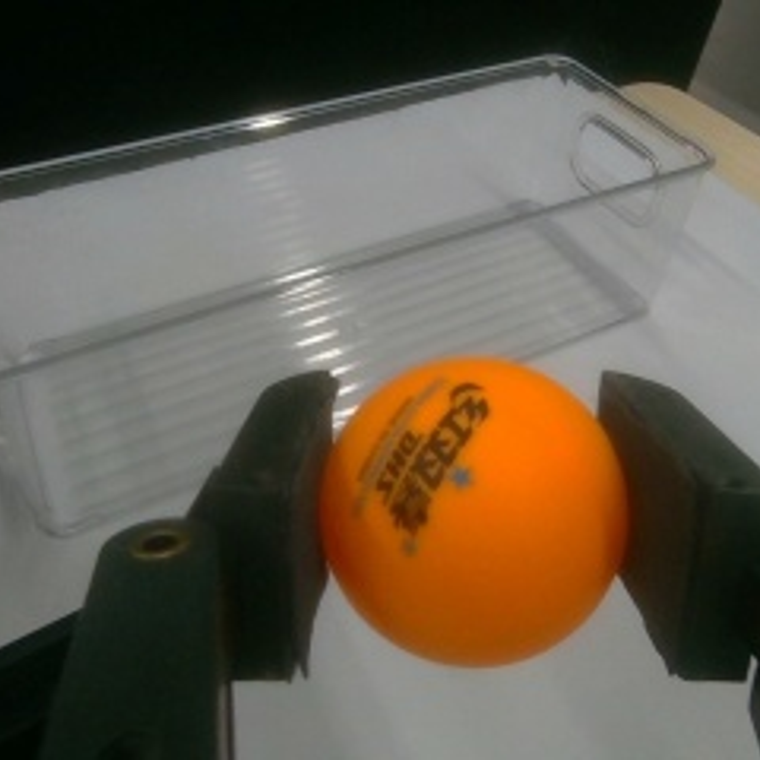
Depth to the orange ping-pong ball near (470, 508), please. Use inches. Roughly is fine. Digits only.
3
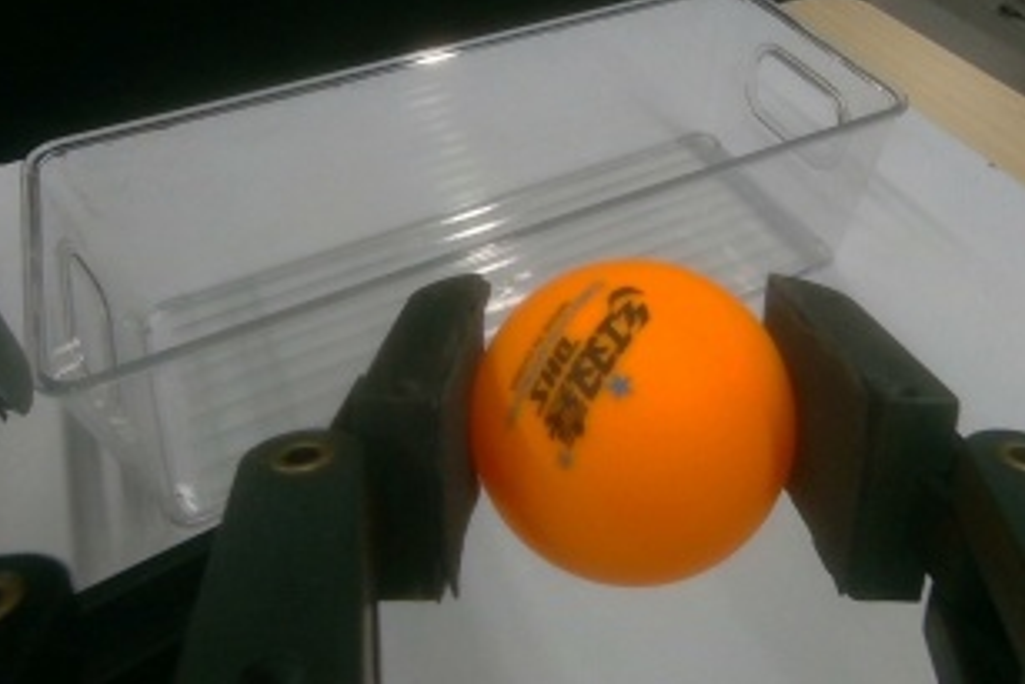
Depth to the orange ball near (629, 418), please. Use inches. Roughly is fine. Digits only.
3
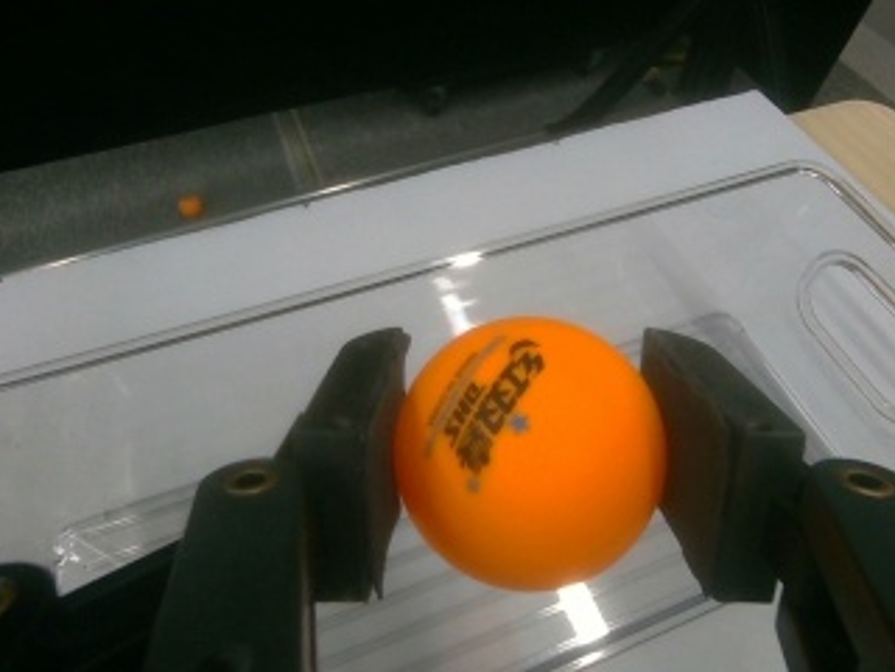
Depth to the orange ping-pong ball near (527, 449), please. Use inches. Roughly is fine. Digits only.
3
